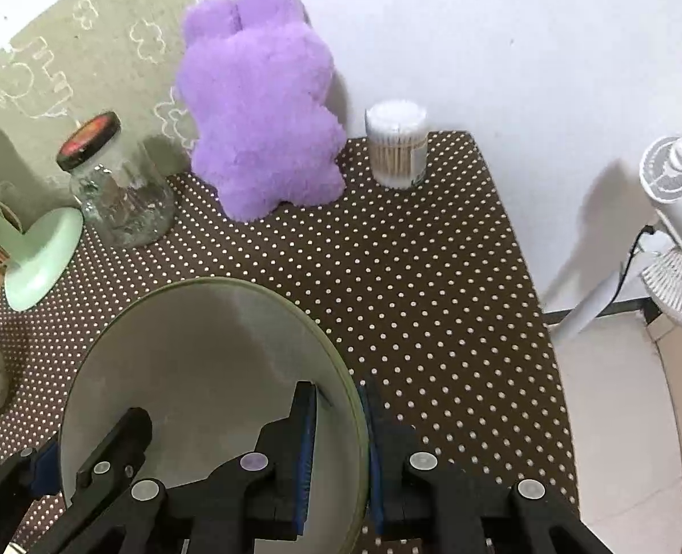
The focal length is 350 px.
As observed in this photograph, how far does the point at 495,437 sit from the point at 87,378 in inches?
9.11

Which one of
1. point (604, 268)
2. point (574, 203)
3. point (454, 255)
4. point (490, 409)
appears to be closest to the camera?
point (490, 409)

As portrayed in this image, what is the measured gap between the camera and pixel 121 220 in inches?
11.24

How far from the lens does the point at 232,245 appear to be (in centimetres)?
31.3

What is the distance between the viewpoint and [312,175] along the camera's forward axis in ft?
0.938

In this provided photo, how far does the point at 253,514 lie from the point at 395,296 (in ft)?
0.702

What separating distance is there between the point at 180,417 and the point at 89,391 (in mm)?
43

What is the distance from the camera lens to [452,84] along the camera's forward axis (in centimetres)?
32.9

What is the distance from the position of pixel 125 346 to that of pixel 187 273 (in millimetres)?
192

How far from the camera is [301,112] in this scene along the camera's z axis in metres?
0.255

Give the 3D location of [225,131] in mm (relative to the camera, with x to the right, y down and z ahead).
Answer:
(-92, -118, 256)

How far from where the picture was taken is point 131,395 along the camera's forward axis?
0.125 meters

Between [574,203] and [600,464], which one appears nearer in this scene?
[574,203]

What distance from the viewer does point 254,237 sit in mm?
314

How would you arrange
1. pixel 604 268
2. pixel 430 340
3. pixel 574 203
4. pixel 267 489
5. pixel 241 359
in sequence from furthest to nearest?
pixel 604 268, pixel 574 203, pixel 430 340, pixel 241 359, pixel 267 489

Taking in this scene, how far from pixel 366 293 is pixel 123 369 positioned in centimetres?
18.3

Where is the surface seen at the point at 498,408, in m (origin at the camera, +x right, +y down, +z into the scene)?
(0.106, 0.086, 0.208)

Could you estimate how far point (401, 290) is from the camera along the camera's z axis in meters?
0.265

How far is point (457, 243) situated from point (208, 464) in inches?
9.55

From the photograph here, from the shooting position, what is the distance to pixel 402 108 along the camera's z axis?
11.10 inches

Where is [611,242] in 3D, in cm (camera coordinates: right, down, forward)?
(56.4, -8.4, 57.6)

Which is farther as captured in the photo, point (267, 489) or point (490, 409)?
point (490, 409)

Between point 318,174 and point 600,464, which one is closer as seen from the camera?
point 318,174
